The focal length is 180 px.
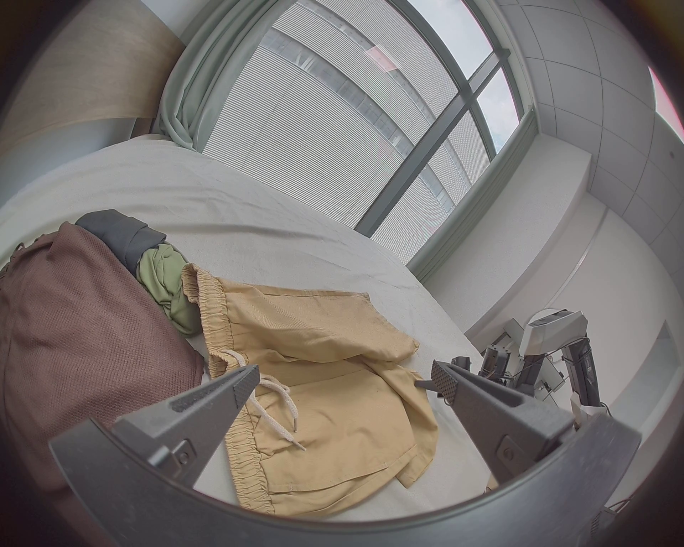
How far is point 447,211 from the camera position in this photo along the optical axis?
1.688 meters

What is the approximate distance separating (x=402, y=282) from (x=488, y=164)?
1841 mm

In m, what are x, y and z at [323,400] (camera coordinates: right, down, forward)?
(-0.025, 0.178, 0.226)

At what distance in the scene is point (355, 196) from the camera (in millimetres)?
1366

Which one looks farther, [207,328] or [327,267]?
[327,267]

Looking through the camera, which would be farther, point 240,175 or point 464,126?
point 464,126

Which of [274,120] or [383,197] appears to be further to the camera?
[383,197]

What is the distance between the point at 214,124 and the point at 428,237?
1985 mm

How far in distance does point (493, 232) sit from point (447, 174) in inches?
33.60

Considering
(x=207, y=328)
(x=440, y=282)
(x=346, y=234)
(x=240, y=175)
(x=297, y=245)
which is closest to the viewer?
(x=207, y=328)

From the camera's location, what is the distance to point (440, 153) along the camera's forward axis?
1253 mm

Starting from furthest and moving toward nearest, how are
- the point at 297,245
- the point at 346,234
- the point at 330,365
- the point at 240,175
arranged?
the point at 346,234 > the point at 240,175 > the point at 297,245 > the point at 330,365

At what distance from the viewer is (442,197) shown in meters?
1.550

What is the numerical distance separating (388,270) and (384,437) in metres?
0.893

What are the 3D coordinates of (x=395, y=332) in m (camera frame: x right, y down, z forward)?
(0.152, 0.164, 0.491)

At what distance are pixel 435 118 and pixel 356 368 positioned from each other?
1.826 meters

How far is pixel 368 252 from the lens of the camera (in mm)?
1074

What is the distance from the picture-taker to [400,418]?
0.245 metres

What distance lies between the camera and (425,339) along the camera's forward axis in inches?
23.26

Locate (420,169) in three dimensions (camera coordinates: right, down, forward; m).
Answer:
(0.633, -0.833, 1.271)

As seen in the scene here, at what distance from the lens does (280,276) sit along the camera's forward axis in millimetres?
388

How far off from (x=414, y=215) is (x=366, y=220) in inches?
18.90

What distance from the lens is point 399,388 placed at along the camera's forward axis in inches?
11.51
